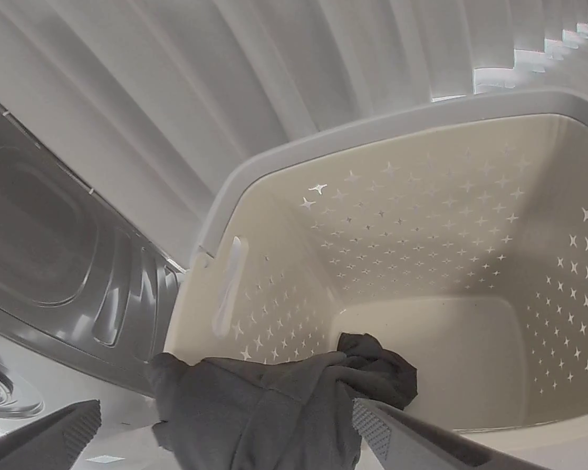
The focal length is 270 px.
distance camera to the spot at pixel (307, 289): 404 mm
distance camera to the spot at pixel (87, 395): 306 mm
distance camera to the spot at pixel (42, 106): 377 mm
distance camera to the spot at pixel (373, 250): 388 mm
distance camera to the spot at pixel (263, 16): 494 mm
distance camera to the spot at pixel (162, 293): 562 mm
